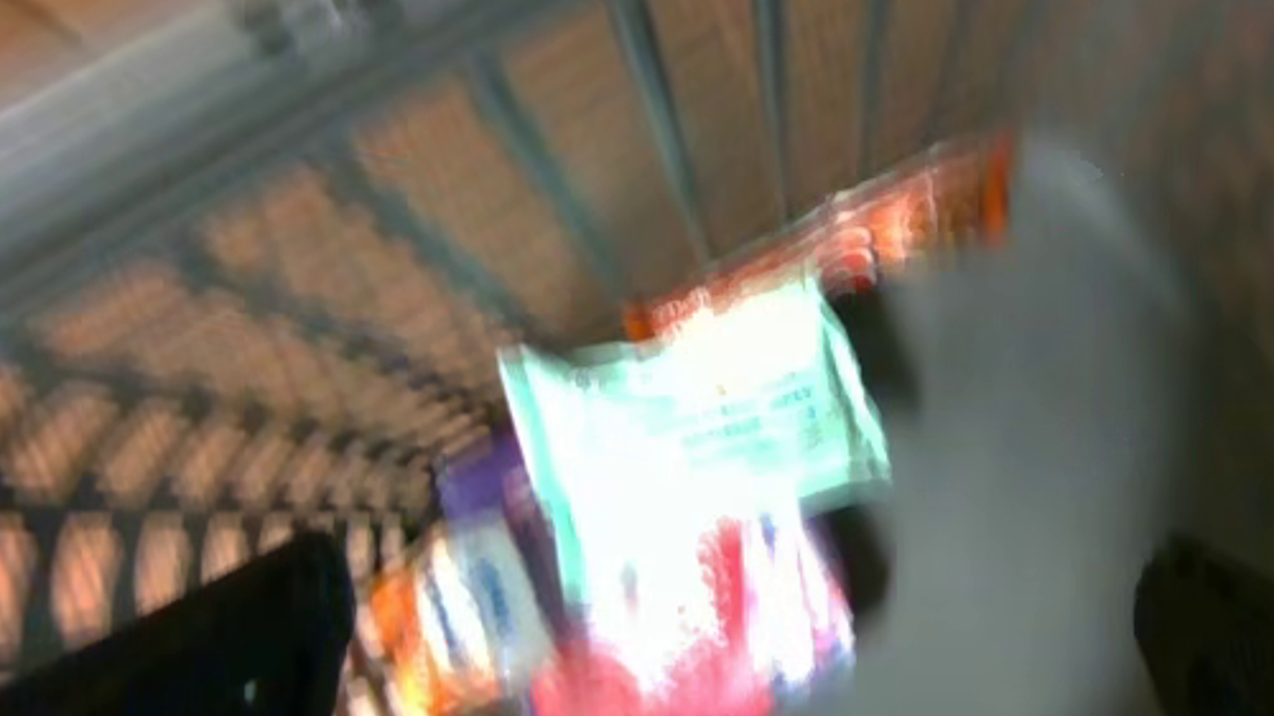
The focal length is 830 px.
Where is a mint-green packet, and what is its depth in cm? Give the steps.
Pixel: (730, 408)
Endpoints: (530, 480), (860, 381)
Size in the image = √((860 − 530)² + (480 − 381)²) = 345 px
True size ≈ 12.1 cm
Distance = focal length × true size ÷ size in the image = 830 × 12.1 ÷ 345 = 29.1 cm
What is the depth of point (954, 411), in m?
0.364
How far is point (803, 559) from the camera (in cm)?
30.1
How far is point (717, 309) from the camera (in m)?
0.335
